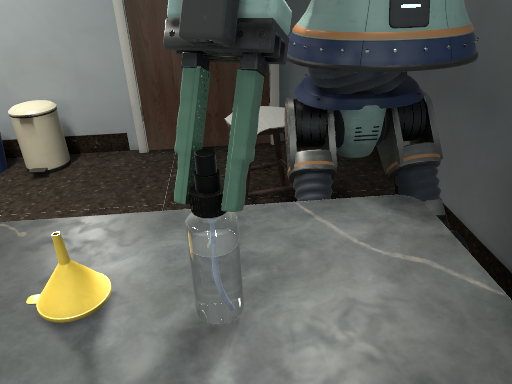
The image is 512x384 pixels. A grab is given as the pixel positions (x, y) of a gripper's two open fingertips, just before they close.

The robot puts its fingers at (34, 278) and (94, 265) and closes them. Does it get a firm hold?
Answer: Yes

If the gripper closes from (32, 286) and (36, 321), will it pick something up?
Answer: No

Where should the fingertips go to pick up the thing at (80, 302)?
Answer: [[34, 273], [95, 258]]

